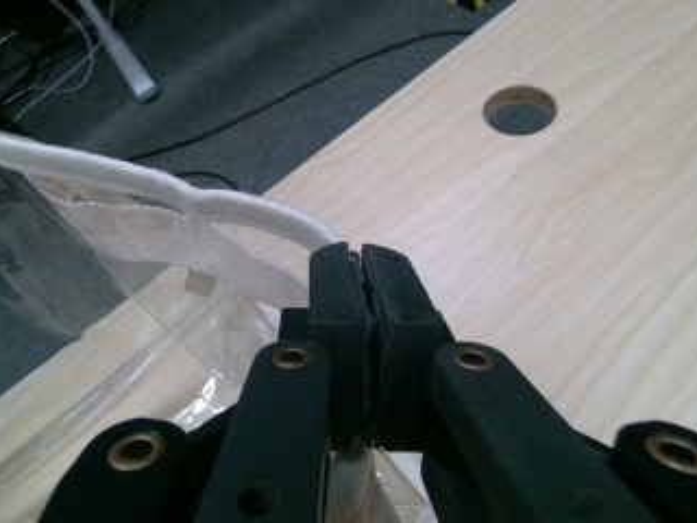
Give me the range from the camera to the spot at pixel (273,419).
6.0 centimetres

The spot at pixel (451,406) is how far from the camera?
6.8 centimetres

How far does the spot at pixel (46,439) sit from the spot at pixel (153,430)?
30.6 centimetres

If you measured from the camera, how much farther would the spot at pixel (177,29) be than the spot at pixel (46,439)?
136.6 centimetres

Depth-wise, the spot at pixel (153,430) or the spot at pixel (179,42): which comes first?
the spot at pixel (153,430)

